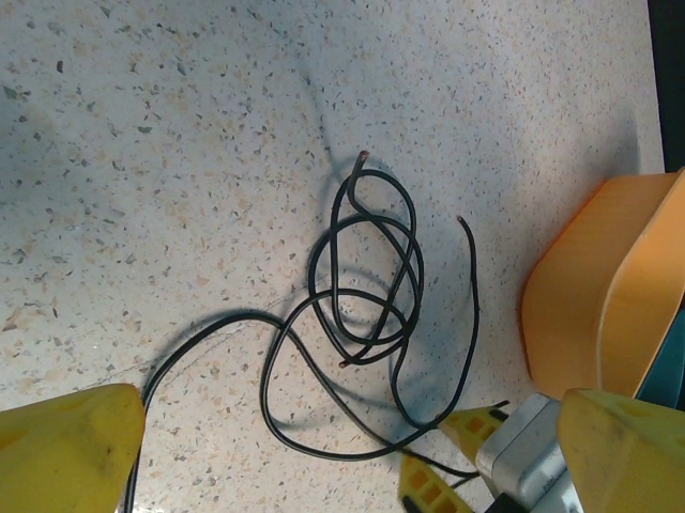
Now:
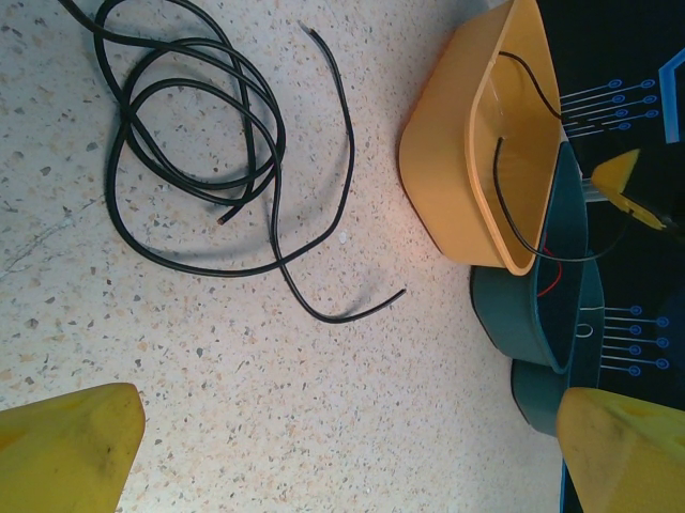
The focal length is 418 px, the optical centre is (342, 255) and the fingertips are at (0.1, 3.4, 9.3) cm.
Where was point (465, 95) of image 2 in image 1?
[608, 258]
